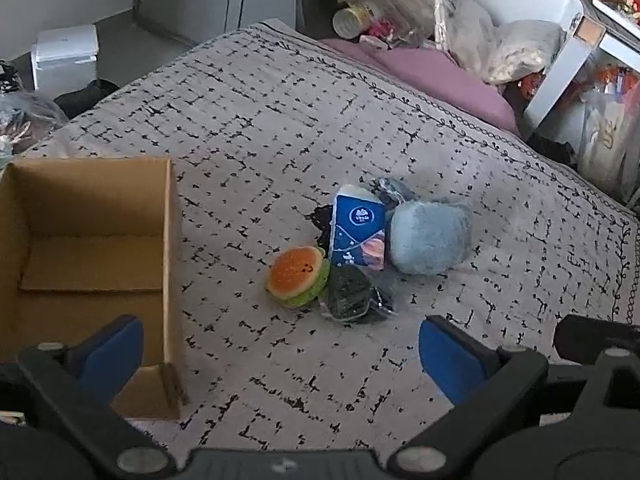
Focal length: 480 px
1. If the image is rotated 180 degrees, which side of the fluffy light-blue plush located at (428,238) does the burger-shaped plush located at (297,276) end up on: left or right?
right
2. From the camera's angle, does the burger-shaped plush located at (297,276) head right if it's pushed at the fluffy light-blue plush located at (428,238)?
yes
